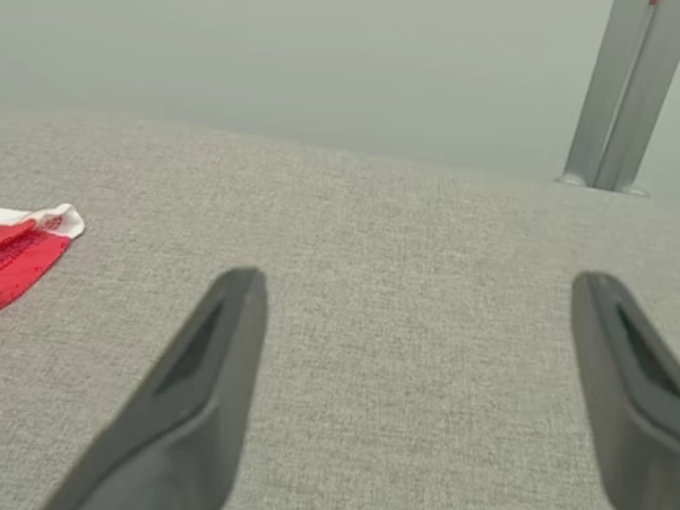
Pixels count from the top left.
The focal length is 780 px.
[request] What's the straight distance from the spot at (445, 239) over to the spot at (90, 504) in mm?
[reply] 314 millimeters.
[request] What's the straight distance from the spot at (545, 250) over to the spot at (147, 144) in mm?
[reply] 226 millimeters.
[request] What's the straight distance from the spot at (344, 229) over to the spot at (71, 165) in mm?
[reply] 148 millimeters.
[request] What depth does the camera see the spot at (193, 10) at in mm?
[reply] 733 millimeters.
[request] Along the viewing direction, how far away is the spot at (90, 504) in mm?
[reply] 70 millimeters.
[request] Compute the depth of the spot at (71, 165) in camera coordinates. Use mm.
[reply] 405 millimeters.
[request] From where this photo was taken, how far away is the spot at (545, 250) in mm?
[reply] 376 millimeters.
